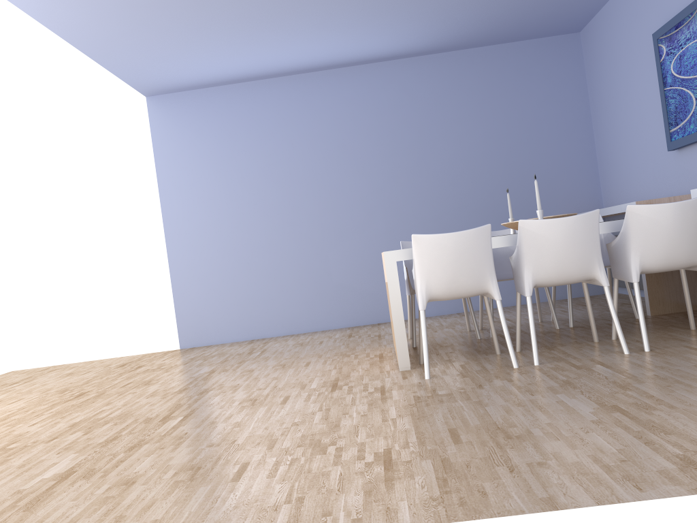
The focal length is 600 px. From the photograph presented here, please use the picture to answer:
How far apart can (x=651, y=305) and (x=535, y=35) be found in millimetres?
3137

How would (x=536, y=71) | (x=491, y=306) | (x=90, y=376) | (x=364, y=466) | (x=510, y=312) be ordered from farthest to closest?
(x=536, y=71) > (x=510, y=312) > (x=90, y=376) > (x=491, y=306) > (x=364, y=466)

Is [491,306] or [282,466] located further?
[491,306]

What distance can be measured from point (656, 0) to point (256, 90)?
3746 millimetres

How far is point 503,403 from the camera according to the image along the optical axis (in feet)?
8.48

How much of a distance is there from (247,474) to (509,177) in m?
4.86

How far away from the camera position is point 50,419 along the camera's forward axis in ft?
11.7

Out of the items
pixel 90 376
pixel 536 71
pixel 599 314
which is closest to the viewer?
pixel 599 314

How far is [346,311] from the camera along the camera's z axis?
20.7 feet

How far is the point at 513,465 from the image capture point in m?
1.87

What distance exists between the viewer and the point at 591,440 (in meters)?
1.99

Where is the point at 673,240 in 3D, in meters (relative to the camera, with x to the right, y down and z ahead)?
(1.76, -0.11, 3.26)

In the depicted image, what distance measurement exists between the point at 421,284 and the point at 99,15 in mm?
3090

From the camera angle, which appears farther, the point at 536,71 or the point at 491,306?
the point at 536,71

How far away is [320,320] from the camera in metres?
6.33

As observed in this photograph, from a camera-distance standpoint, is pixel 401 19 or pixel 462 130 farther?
pixel 462 130

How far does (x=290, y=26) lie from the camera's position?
5040 mm

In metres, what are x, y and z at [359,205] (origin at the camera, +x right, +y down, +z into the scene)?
(0.12, -0.58, 6.30)

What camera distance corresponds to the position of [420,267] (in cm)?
337

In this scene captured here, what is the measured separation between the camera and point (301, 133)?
6.32m

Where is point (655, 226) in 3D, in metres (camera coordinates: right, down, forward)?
(1.66, -0.19, 3.26)

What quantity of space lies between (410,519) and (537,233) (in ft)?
6.84

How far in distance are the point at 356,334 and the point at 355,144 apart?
2018 mm
